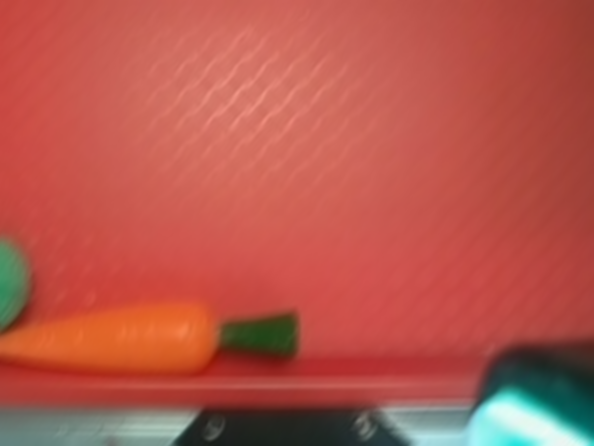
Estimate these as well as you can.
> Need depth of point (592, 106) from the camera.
~31.9 centimeters
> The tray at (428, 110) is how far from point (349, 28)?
~5.0 centimeters
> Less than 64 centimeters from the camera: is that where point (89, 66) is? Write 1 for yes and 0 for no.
1
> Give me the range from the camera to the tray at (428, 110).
~30.8 centimeters
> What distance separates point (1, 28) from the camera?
~28.7 centimeters
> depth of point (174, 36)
~29.6 centimeters
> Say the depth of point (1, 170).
~28.3 centimeters
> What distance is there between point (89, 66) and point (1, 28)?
~4.3 centimeters
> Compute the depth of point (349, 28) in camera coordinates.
~30.6 centimeters
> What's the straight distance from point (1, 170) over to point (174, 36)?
~9.3 centimeters
